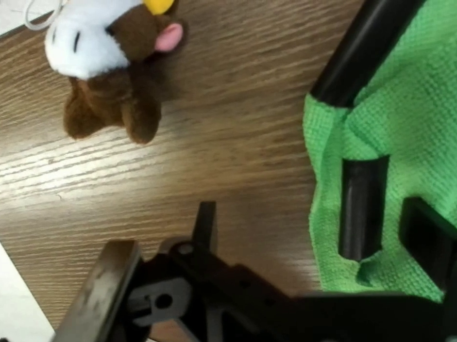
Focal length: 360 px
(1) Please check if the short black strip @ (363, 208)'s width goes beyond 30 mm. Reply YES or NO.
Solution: NO
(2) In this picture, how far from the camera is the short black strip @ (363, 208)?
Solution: 154 mm
